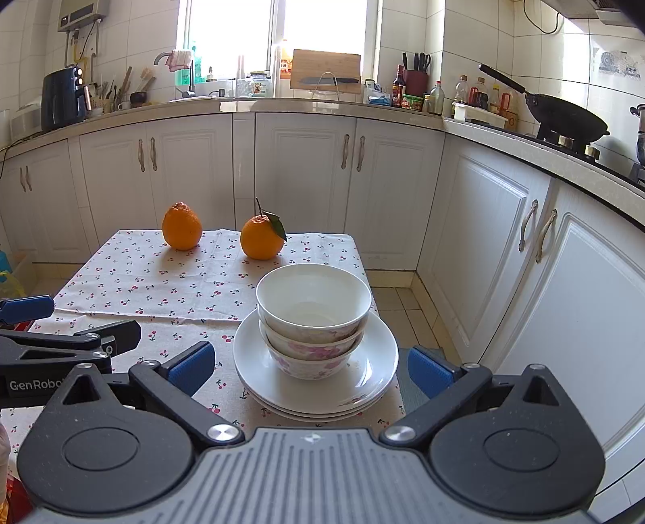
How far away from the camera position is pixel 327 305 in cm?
31.5

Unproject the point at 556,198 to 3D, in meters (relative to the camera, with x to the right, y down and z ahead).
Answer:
(0.570, -0.184, 0.510)

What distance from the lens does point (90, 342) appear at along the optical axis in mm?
113

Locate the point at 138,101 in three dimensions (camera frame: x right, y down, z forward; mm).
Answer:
(-949, -958, 1227)

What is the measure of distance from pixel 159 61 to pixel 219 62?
36.6 cm

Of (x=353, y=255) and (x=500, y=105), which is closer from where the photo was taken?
(x=353, y=255)

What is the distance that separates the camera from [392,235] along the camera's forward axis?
50.89 inches

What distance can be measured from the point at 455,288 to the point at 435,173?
48.6 cm

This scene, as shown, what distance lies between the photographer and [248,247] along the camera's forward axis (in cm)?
52.8

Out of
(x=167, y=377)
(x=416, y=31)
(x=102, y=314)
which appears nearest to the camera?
(x=167, y=377)

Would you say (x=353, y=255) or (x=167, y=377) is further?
(x=353, y=255)

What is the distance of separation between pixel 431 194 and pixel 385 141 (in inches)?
12.18

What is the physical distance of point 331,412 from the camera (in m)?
0.253

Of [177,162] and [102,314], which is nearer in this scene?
[102,314]

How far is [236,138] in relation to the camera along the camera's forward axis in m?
1.032

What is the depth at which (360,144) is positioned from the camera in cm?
106.6

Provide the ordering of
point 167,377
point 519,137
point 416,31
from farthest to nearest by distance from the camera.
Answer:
point 416,31 → point 519,137 → point 167,377

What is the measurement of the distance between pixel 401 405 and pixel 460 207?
2.917 ft

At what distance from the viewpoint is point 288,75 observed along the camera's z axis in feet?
4.144

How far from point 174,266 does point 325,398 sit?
37.6 centimetres

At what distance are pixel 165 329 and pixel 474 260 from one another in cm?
90.4

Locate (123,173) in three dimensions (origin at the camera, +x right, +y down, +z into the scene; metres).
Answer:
(-0.818, -0.450, 1.058)

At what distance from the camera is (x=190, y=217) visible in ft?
1.754
